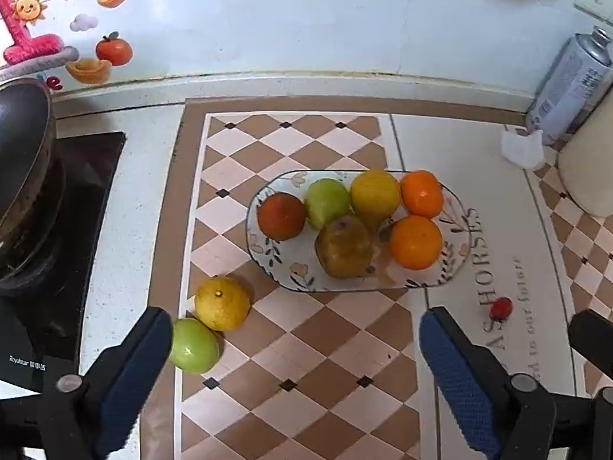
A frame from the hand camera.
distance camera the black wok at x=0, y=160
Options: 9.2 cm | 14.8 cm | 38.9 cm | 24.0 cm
38.9 cm
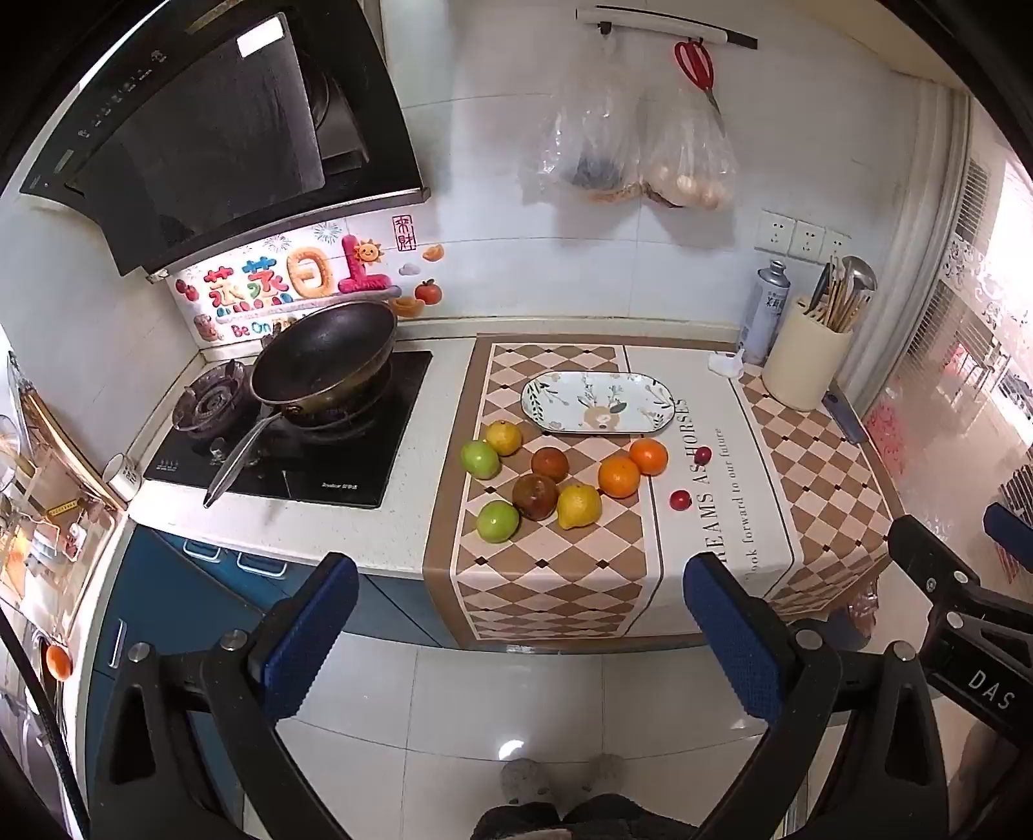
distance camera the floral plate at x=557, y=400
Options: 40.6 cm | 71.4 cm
71.4 cm
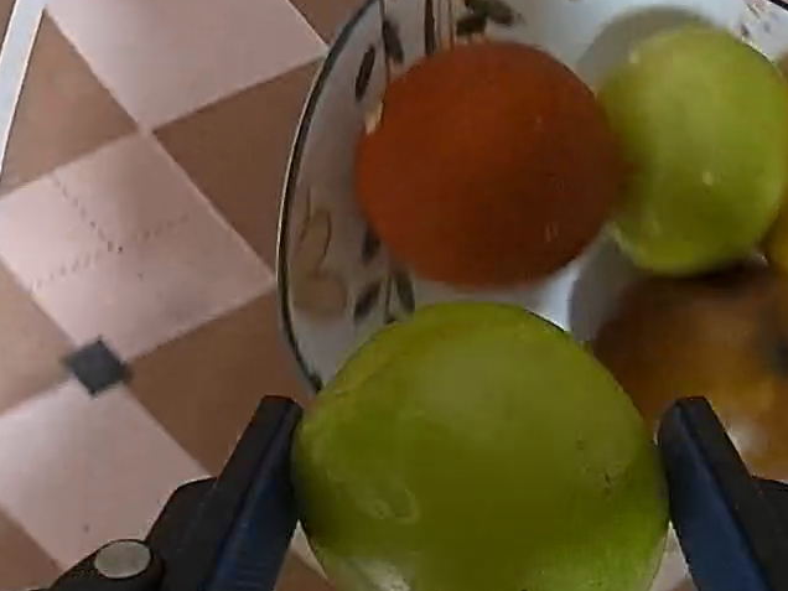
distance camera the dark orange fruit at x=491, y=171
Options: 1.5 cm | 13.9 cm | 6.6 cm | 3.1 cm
13.9 cm
